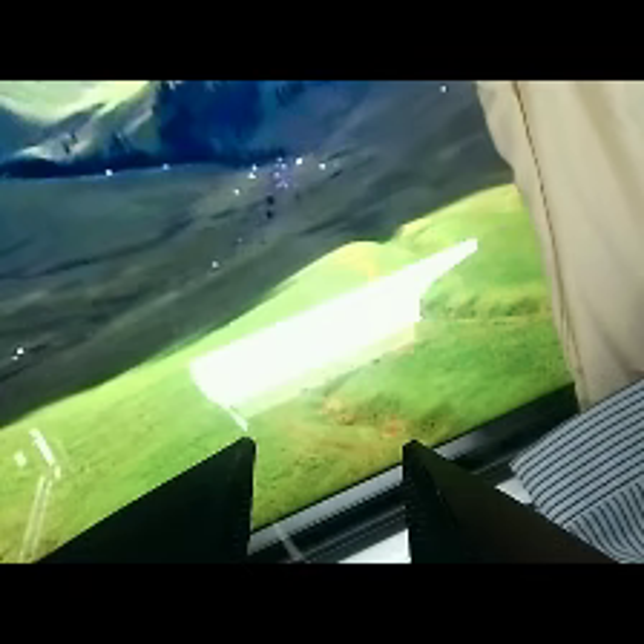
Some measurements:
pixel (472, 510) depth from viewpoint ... 132 mm.
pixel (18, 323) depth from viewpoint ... 340 mm.
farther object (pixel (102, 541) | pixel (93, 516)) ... Pixel (93, 516).
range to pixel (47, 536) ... 375 mm.
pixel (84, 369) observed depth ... 356 mm.
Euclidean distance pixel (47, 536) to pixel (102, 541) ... 291 mm.
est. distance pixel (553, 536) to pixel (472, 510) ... 19 mm.
